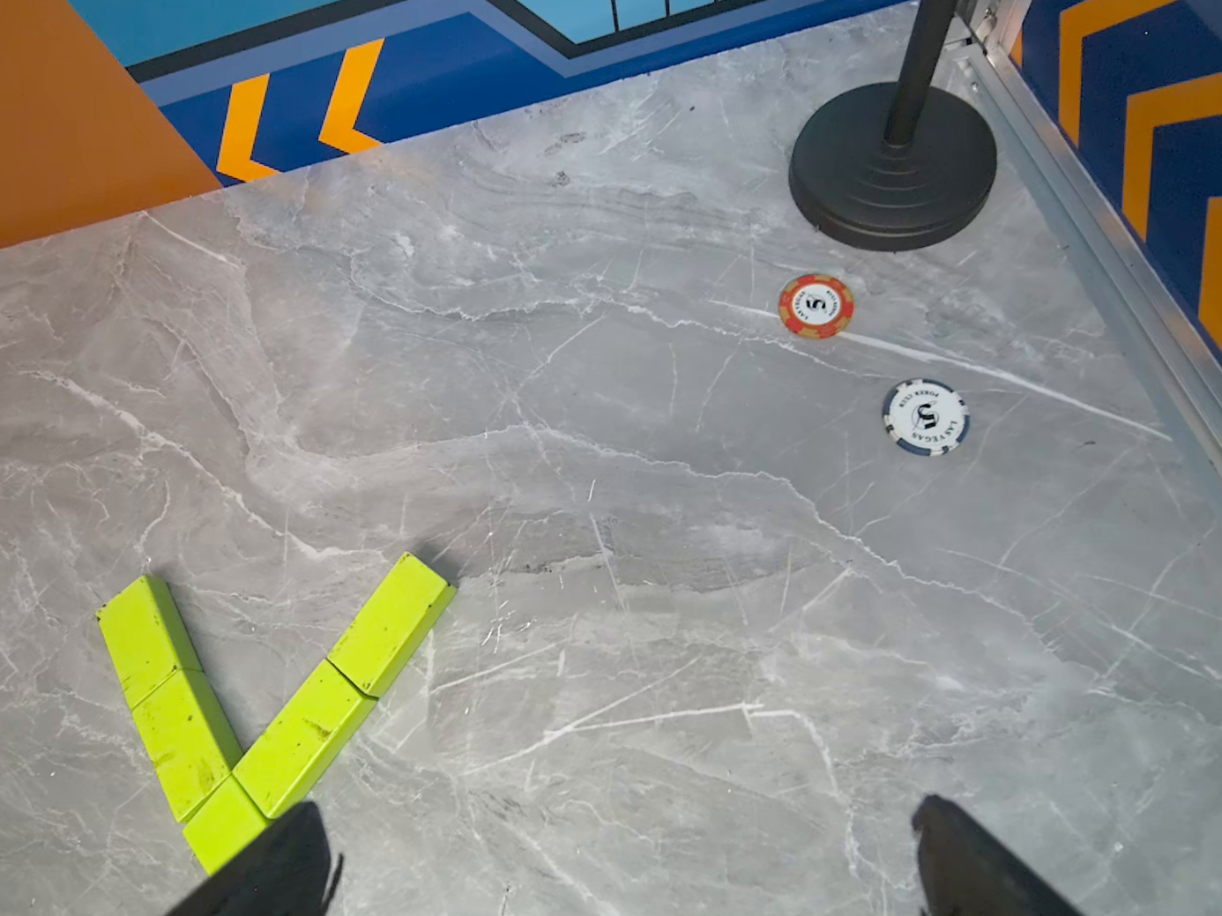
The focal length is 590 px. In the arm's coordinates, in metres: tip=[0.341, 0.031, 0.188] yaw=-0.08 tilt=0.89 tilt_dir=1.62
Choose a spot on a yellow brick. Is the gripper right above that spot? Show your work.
Yellow brick: pixel (150, 646)
Going straight down, the gripper lands at: (688, 800)
Error right in the picture ≈ -0.273 m
Error up in the picture ≈ 0.063 m
Picture right, in the arm's axes = (cos(yaw), sin(yaw)) = (cos(-0.08), sin(-0.08)) = (0.997, -0.080)
Picture up, in the arm's axes = (-sin(yaw), cos(yaw)) = (0.080, 0.997)
Move = error right × picture right + error up × picture up = -0.273 × (0.997, -0.080) + 0.063 × (0.080, 0.997) = (-0.267, 0.085) m
Target = tip + move = (0.341, 0.031) + (-0.267, 0.085) = (0.074, 0.116) m
Length of the move = √((-0.267)² + 0.085²) = 0.280 m
Lined up (within 0.02 m)? 0.280 ≥ 0.02, so no
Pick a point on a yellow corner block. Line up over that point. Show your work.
Yellow corner block: pixel (226, 822)
Going straight down, the gripper lands at: (688, 800)
Error right in the picture ≈ -0.207 m
Error up in the picture ≈ -0.011 m
Picture right, in the arm's axes = (cos(yaw), sin(yaw)) = (cos(-0.08), sin(-0.08)) = (0.997, -0.080)
Picture up, in the arm's axes = (-sin(yaw), cos(yaw)) = (0.080, 0.997)
Move = error right × picture right + error up × picture up = -0.207 × (0.997, -0.080) + (-0.011) × (0.080, 0.997) = (-0.207, 0.006) m
Target = tip + move = (0.341, 0.031) + (-0.207, 0.006) = (0.134, 0.037) m
Length of the move = √((-0.207)² + 0.006²) = 0.207 m
Lined up already (within 0.02 m)? 0.207 ≥ 0.02, so no
